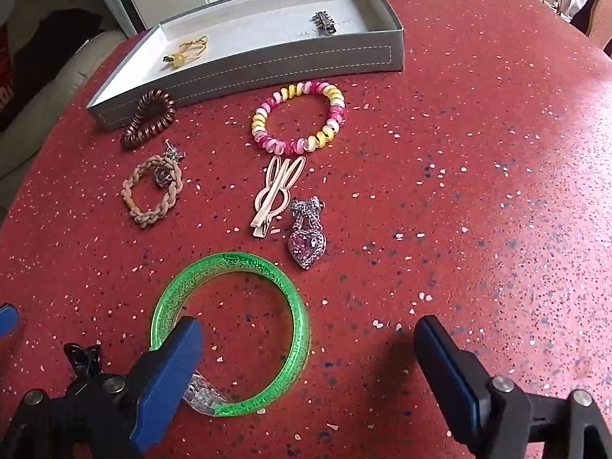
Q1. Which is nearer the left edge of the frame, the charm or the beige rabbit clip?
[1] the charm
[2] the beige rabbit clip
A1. 1

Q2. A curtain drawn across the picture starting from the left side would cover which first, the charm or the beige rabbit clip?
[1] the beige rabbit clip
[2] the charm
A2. 2

